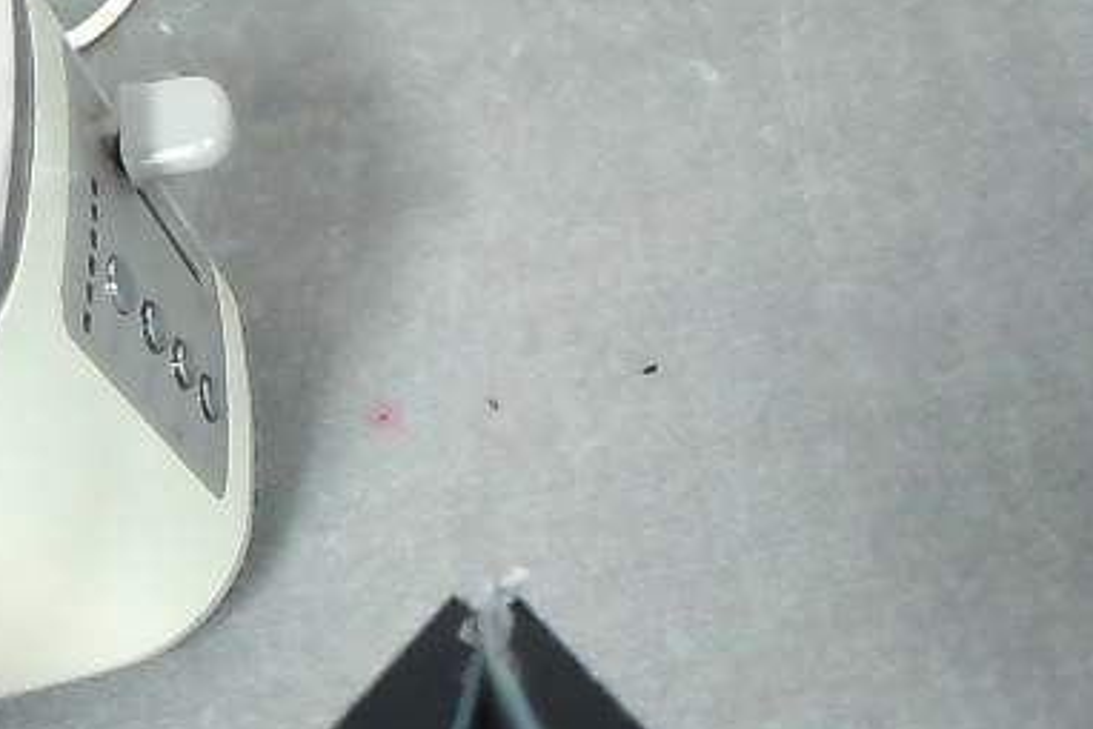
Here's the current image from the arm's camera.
<question>Which side should I shove the white lever from, right or left, so it slides out of the frame across the closer side edge?
a: left
b: right</question>
<answer>b</answer>
<question>If the camera pans left, does the white lever leave the frame earlier or later than whatever is at the centre right now?
a: later
b: earlier</question>
<answer>a</answer>
